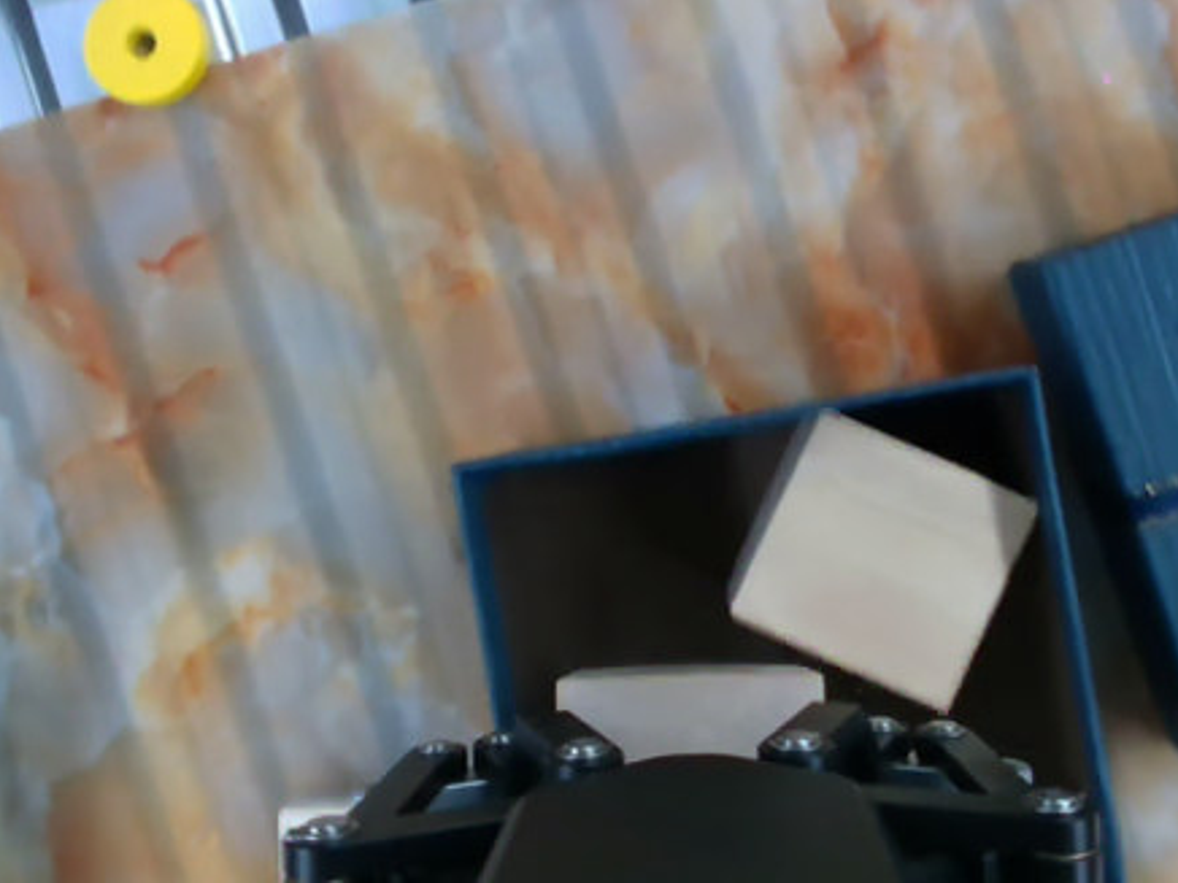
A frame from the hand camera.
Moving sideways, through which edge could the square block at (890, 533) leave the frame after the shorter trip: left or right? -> right
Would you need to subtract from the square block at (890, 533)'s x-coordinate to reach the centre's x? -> yes
